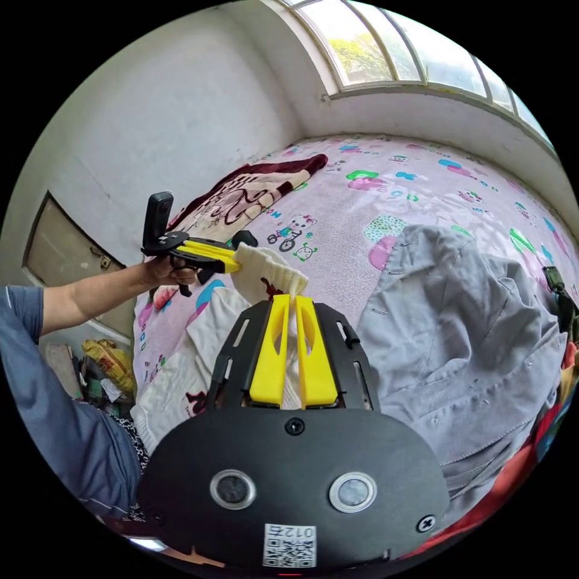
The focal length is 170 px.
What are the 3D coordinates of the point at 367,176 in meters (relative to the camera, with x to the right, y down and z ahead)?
(0.383, -0.590, 0.673)

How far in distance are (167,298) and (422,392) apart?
97.1cm

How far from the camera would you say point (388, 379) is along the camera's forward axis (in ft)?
0.833

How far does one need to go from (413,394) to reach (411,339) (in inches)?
4.15

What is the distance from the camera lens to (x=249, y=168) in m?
1.419

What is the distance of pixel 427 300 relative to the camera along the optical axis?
316 millimetres

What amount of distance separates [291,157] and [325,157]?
688mm

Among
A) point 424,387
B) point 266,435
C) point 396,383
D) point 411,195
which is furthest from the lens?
point 411,195

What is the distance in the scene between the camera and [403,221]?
1.492 ft

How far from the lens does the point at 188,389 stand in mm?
408

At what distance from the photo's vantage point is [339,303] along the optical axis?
15.72 inches

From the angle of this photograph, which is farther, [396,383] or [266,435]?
[396,383]

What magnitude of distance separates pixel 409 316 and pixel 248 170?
1787 mm

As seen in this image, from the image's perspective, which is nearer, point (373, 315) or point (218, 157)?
point (373, 315)

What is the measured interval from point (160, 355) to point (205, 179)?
1.791 m

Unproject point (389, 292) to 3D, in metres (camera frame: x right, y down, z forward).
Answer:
(0.229, -0.004, 0.352)

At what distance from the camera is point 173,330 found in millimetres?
583

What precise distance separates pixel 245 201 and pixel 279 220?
0.370m

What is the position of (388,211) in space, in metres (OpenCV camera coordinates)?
(0.344, -0.292, 0.500)

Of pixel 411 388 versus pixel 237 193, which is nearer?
pixel 411 388

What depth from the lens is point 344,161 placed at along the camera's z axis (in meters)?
0.861

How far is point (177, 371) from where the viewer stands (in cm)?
46.3

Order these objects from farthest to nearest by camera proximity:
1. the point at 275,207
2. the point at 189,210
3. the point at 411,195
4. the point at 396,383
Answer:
the point at 189,210
the point at 275,207
the point at 411,195
the point at 396,383
